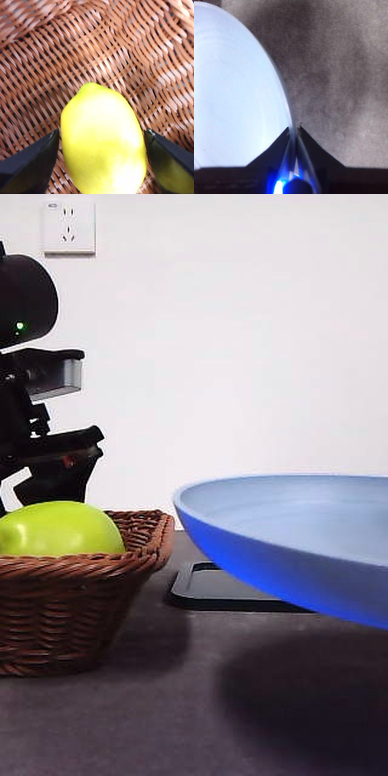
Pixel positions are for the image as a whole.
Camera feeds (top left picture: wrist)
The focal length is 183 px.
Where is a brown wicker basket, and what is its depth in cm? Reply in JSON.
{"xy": [152, 60], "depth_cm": 15.2}
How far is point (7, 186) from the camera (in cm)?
7.2
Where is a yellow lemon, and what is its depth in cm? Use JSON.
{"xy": [102, 158], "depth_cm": 10.8}
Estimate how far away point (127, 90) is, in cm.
16.8
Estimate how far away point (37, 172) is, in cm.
9.5
